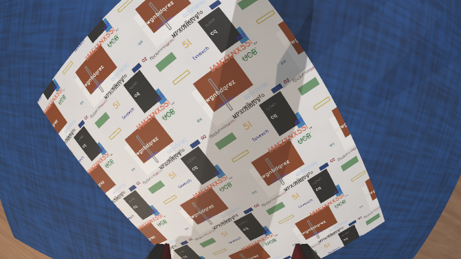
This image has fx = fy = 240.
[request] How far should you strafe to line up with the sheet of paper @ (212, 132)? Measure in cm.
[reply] left by 1.1 centimetres
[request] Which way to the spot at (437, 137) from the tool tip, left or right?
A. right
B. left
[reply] A. right
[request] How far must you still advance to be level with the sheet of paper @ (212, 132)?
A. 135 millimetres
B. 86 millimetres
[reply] B. 86 millimetres
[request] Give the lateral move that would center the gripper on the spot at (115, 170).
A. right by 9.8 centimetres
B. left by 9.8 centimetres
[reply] B. left by 9.8 centimetres
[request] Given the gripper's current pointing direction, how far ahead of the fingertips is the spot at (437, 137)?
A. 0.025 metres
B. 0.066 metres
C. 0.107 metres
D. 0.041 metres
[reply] B. 0.066 metres
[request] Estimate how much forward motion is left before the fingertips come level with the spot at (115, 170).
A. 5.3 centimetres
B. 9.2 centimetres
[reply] B. 9.2 centimetres
